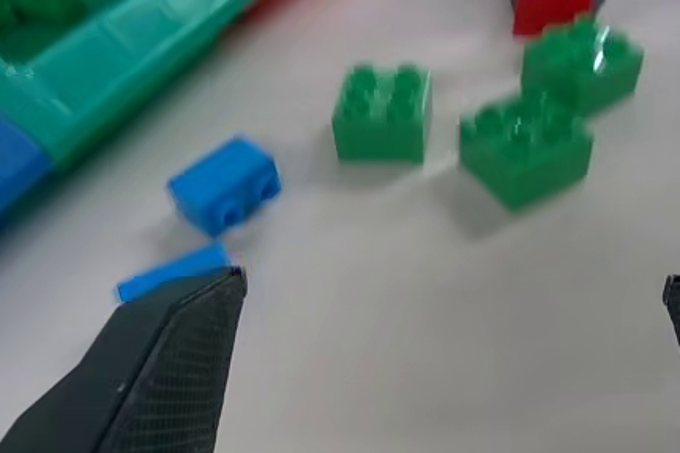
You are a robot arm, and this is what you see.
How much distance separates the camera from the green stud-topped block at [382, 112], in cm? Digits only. 21.9
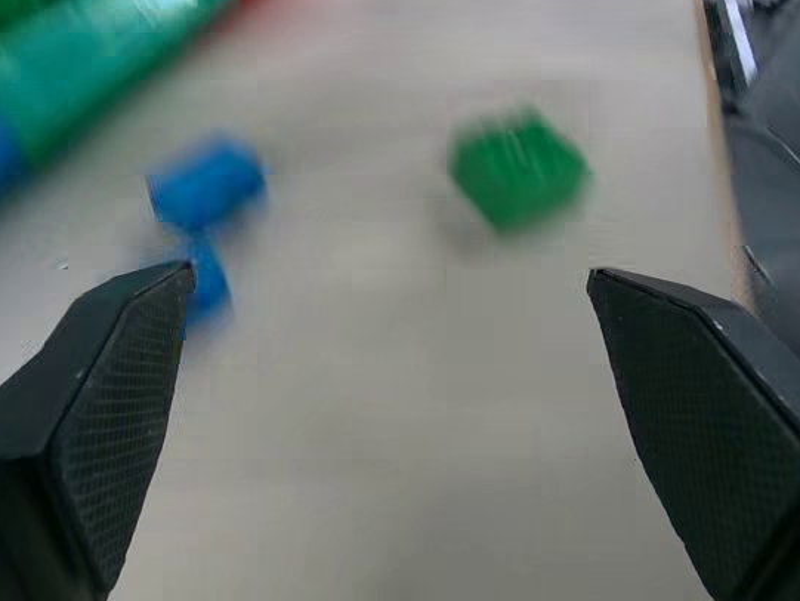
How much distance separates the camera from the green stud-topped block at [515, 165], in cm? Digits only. 19.0
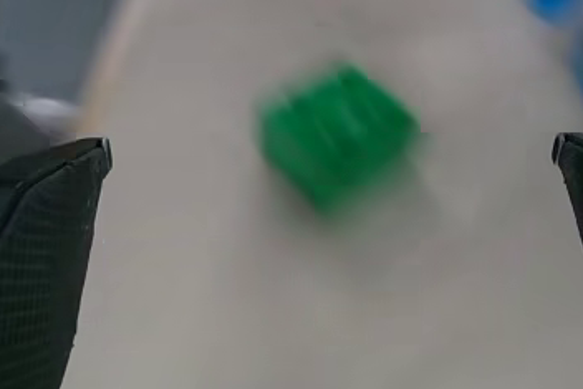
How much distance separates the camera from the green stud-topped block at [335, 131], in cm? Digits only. 18.2
